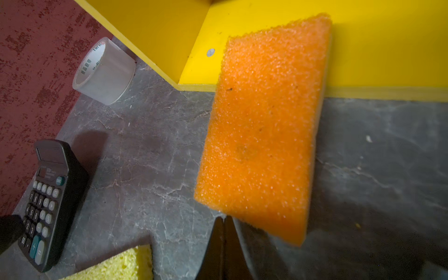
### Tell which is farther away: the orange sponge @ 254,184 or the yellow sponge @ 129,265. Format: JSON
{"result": "yellow sponge"}

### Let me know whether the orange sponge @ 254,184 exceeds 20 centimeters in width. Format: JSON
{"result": false}

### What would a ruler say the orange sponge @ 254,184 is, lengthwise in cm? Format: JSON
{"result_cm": 11.7}

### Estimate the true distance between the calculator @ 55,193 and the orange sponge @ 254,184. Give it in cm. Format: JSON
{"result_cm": 25.8}

